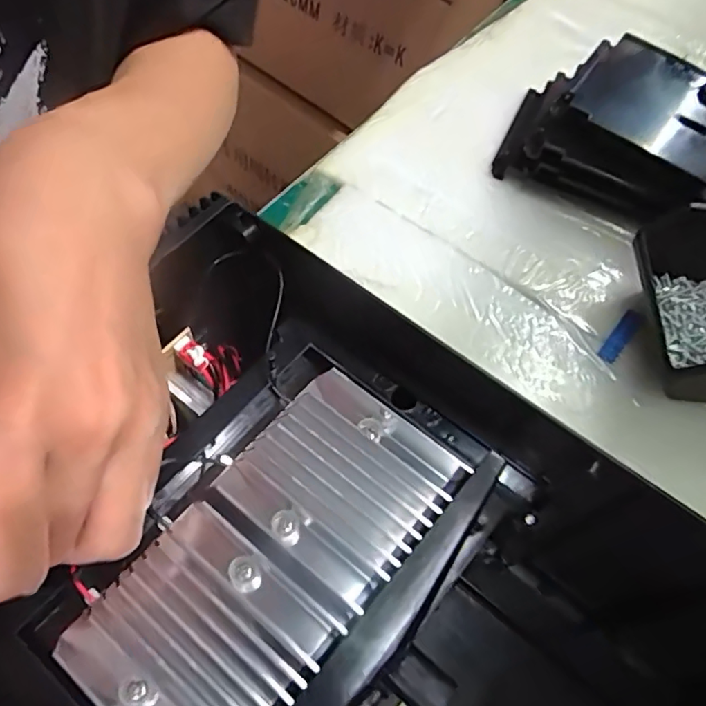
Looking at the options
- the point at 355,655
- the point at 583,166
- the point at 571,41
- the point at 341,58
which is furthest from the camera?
the point at 341,58

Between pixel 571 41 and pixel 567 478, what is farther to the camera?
pixel 571 41

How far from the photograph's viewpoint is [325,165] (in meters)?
0.452

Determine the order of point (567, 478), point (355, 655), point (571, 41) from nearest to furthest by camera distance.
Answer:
point (355, 655), point (567, 478), point (571, 41)

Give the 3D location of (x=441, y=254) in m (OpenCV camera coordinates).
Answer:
(0.062, -0.069, 0.417)

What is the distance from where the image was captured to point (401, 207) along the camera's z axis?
0.439m

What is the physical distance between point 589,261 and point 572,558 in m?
0.249

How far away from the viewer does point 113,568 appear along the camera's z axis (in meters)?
0.189

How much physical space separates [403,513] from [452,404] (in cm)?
4.8

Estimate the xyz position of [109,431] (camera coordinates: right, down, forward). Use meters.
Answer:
(-0.068, 0.022, 0.147)

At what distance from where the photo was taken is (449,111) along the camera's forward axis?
510 mm

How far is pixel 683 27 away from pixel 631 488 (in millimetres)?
594

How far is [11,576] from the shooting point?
125mm

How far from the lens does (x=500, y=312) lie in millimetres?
395

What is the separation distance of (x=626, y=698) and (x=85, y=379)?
289mm

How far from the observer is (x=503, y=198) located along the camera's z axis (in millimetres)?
458

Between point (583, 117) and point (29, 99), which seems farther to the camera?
point (583, 117)

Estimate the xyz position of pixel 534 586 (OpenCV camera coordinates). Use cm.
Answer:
(9.2, 12.0, 27.6)

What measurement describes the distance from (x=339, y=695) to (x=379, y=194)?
1.198 feet

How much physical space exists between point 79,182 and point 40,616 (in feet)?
0.474

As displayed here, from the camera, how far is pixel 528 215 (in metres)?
0.453

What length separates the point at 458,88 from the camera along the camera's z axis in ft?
1.735

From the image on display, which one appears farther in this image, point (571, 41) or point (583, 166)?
point (571, 41)
